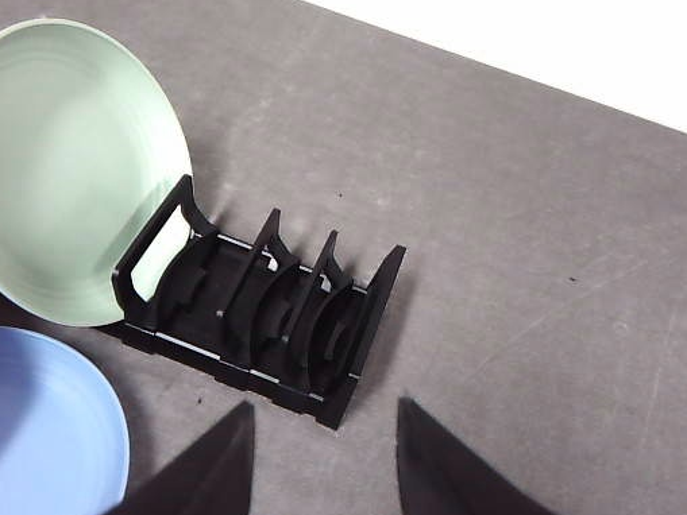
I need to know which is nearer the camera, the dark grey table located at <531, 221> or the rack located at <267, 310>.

rack

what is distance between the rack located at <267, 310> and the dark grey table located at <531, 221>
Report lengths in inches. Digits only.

11.4

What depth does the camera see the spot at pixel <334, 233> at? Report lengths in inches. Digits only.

17.6

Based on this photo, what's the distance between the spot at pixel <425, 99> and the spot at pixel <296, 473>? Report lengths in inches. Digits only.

17.8

